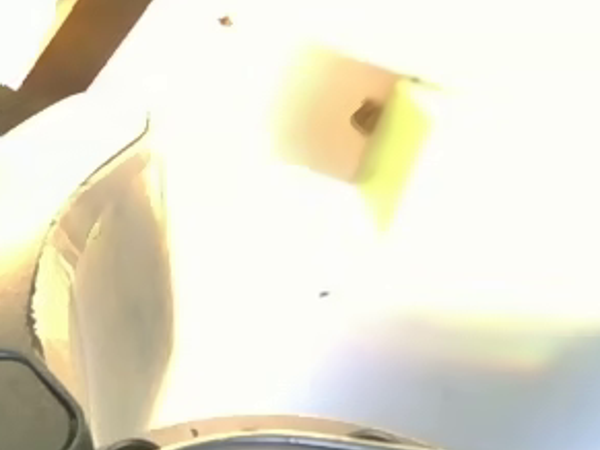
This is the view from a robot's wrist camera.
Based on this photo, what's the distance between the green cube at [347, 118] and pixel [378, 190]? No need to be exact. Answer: 1 in
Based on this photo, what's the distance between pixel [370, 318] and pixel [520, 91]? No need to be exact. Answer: 4 in
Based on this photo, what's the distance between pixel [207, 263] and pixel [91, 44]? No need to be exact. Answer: 3 in
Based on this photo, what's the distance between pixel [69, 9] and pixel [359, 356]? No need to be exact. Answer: 6 in
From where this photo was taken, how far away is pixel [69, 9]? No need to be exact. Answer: 9 in
